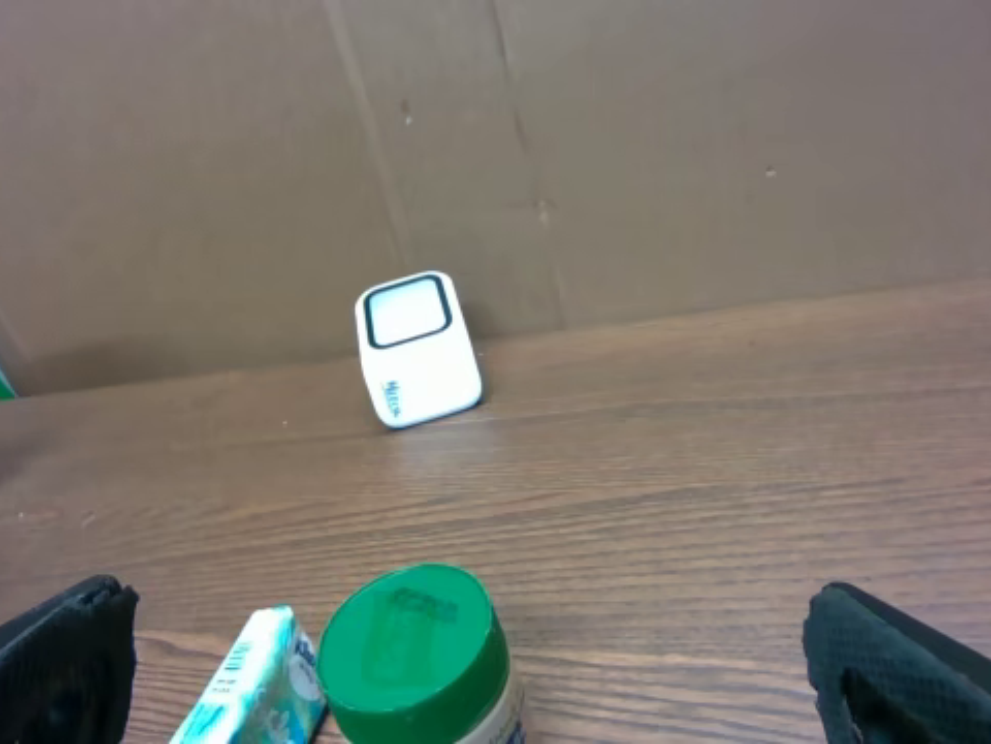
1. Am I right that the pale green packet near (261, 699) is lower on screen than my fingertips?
Yes
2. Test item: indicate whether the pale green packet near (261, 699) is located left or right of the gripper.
Left
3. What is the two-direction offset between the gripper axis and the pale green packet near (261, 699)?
9.5cm to the left / 16.7cm down
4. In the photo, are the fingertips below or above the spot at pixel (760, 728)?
Above
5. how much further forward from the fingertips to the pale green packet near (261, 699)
Roughly 12.1cm
